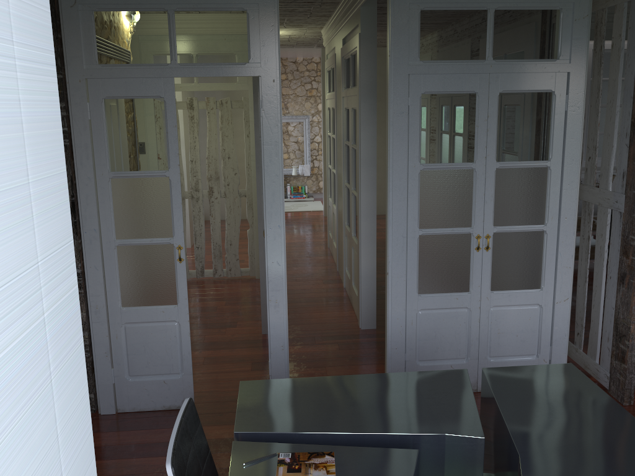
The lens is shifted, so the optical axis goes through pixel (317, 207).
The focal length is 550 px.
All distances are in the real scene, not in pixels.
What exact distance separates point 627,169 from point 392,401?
2251 millimetres

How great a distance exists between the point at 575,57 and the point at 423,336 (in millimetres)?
2064

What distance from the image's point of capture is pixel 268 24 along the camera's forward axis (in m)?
3.29

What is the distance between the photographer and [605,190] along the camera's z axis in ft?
12.4

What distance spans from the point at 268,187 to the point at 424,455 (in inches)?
71.6

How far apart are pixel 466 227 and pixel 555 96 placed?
1.01 metres

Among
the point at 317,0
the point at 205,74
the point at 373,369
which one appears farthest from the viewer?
the point at 317,0

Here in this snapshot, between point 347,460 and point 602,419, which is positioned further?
point 602,419

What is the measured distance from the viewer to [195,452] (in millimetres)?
1971

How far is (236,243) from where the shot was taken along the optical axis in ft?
21.1

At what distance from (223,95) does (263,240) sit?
214 inches

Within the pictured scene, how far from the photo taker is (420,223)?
3.61m

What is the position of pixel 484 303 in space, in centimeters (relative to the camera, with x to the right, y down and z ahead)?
(114, 65, 373)

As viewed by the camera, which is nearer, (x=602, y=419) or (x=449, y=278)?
(x=602, y=419)

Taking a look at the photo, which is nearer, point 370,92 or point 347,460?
point 347,460

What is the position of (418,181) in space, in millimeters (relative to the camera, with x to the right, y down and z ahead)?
(650, -168, 3544)

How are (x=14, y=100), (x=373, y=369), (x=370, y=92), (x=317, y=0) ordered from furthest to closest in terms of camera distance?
(x=317, y=0) → (x=370, y=92) → (x=373, y=369) → (x=14, y=100)

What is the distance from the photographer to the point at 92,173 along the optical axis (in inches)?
132

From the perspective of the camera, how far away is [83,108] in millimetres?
3290

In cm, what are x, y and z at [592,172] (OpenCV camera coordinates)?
(197, -25, 394)

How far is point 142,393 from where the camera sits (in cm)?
366

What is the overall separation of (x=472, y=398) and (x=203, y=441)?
123 cm

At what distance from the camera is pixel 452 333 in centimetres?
377
